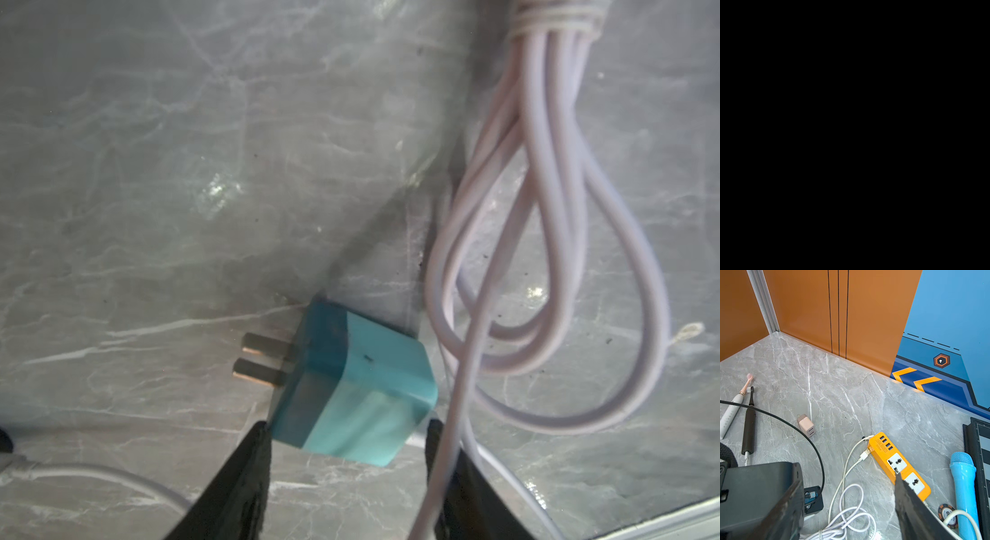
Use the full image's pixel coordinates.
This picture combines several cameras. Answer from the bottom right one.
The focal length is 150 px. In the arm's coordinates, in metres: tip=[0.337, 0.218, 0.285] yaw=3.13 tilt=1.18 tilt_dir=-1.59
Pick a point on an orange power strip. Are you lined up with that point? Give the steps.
Orange power strip: at (897, 466)
Going straight down, the gripper lands at: (845, 526)
Error right in the picture ≈ 0.116 m
Error up in the picture ≈ 0.099 m
Picture right, in the arm's axes = (cos(yaw), sin(yaw)) = (cos(3.13), sin(3.13)) = (-1.000, 0.012)
Picture up, in the arm's axes = (-sin(yaw), cos(yaw)) = (-0.012, -1.000)
Move = error right × picture right + error up × picture up = 0.116 × (-1.000, 0.012) + 0.099 × (-0.012, -1.000) = (-0.117, -0.098) m
Target = tip + move = (0.337, 0.218) + (-0.117, -0.098) = (0.220, 0.120) m
Length of the move = √((-0.117)² + (-0.098)²) = 0.153 m
Lined up (within 0.02 m)? 0.153 ≥ 0.02, so no
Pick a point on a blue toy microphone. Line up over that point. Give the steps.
Blue toy microphone: at (963, 480)
Going straight down, the gripper lands at: (845, 526)
Error right in the picture ≈ 0.252 m
Error up in the picture ≈ 0.073 m
Picture right, in the arm's axes = (cos(yaw), sin(yaw)) = (cos(3.13), sin(3.13)) = (-1.000, 0.012)
Picture up, in the arm's axes = (-sin(yaw), cos(yaw)) = (-0.012, -1.000)
Move = error right × picture right + error up × picture up = 0.252 × (-1.000, 0.012) + 0.073 × (-0.012, -1.000) = (-0.253, -0.070) m
Target = tip + move = (0.337, 0.218) + (-0.253, -0.070) = (0.084, 0.148) m
Length of the move = √((-0.253)² + (-0.070)²) = 0.263 m
Already lined up (within 0.02 m)? 0.263 ≥ 0.02, so no
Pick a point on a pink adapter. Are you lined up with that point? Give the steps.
Pink adapter: at (805, 425)
Going straight down, the gripper lands at: (845, 526)
Error right in the picture ≈ -0.107 m
Error up in the picture ≈ 0.187 m
Picture right, in the arm's axes = (cos(yaw), sin(yaw)) = (cos(3.13), sin(3.13)) = (-1.000, 0.012)
Picture up, in the arm's axes = (-sin(yaw), cos(yaw)) = (-0.012, -1.000)
Move = error right × picture right + error up × picture up = -0.107 × (-1.000, 0.012) + 0.187 × (-0.012, -1.000) = (0.105, -0.188) m
Target = tip + move = (0.337, 0.218) + (0.105, -0.188) = (0.442, 0.030) m
Length of the move = √(0.105² + (-0.188)²) = 0.215 m
Lined up (within 0.02 m)? 0.215 ≥ 0.02, so no
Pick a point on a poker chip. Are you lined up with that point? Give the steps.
Poker chip: at (944, 514)
Going straight down, the gripper lands at: (845, 526)
Error right in the picture ≈ 0.207 m
Error up in the picture ≈ 0.020 m
Picture right, in the arm's axes = (cos(yaw), sin(yaw)) = (cos(3.13), sin(3.13)) = (-1.000, 0.012)
Picture up, in the arm's axes = (-sin(yaw), cos(yaw)) = (-0.012, -1.000)
Move = error right × picture right + error up × picture up = 0.207 × (-1.000, 0.012) + 0.020 × (-0.012, -1.000) = (-0.207, -0.018) m
Target = tip + move = (0.337, 0.218) + (-0.207, -0.018) = (0.130, 0.200) m
Length of the move = √((-0.207)² + (-0.018)²) = 0.208 m
Lined up (within 0.02 m)? 0.208 ≥ 0.02, so no
